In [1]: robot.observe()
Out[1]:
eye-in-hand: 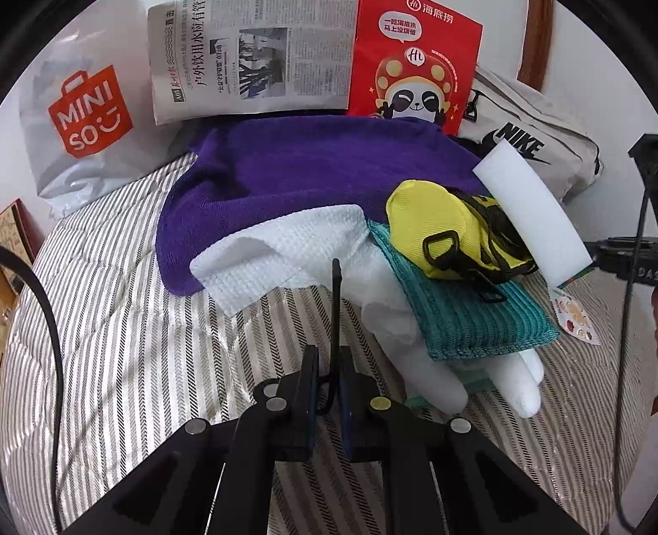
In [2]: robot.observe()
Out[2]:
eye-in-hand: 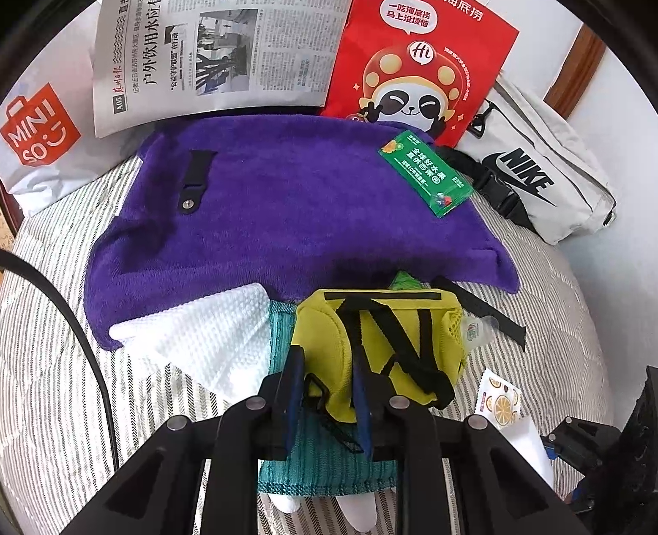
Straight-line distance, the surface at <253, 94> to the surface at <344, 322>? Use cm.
~26.8 cm
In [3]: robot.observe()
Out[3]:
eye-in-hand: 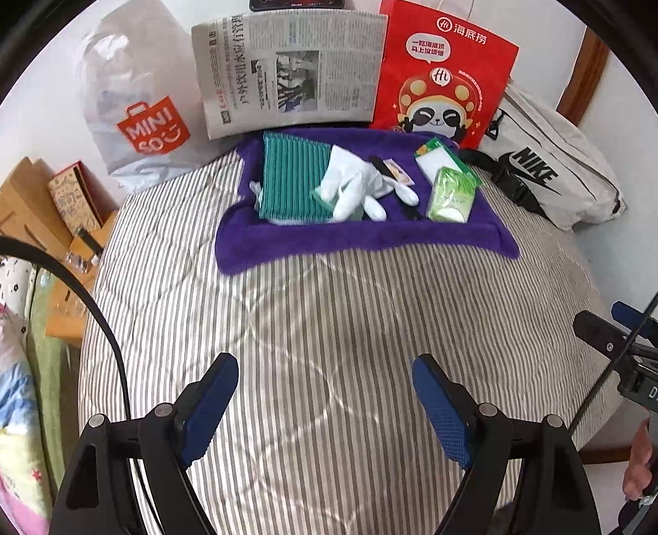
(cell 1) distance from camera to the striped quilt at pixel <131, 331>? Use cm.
~12.2 cm
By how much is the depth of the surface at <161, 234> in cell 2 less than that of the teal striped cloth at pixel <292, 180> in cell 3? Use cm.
11.7 cm
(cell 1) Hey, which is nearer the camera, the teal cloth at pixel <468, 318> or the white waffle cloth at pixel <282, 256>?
the teal cloth
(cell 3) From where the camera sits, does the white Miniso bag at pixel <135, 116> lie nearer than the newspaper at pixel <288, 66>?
yep
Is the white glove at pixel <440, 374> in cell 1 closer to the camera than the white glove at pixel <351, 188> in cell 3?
yep
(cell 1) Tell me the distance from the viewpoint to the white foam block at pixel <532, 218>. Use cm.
~10.1 cm
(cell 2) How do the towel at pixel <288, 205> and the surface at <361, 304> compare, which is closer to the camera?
the surface at <361, 304>
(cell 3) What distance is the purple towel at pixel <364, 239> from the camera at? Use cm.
~29.0 cm
